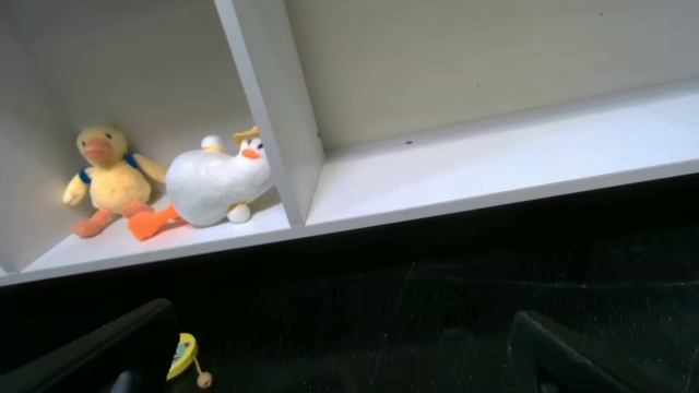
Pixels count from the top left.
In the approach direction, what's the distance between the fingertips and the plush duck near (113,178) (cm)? 30.3
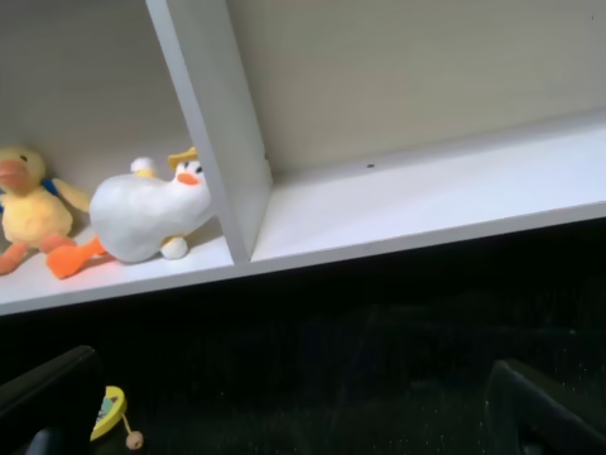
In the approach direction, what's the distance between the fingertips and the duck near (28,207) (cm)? 30.2
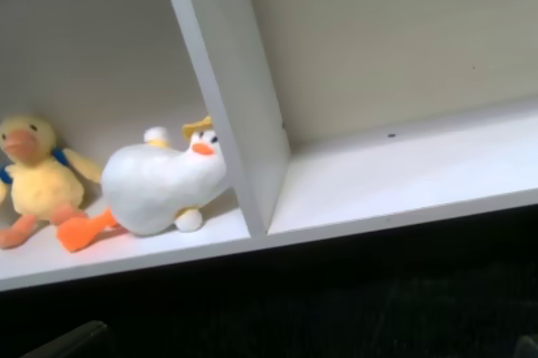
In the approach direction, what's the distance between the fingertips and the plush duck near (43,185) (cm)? 30.0
